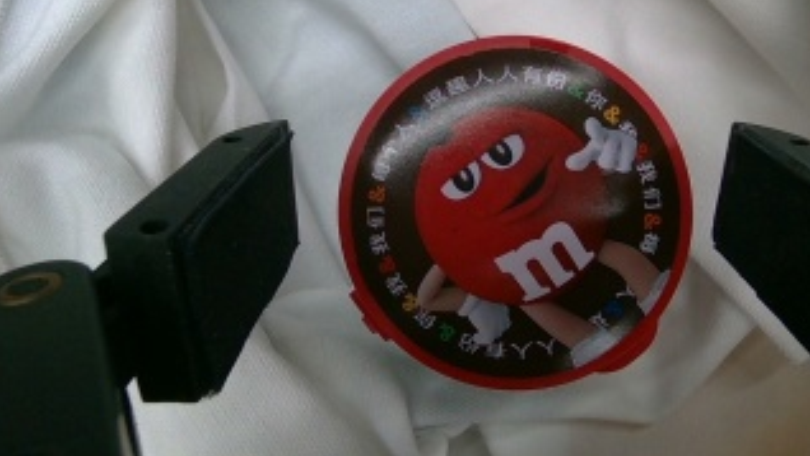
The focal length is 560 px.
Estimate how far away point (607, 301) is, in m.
0.10
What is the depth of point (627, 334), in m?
0.10
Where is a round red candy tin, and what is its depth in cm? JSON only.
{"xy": [518, 197], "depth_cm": 9.7}
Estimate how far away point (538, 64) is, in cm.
10.0
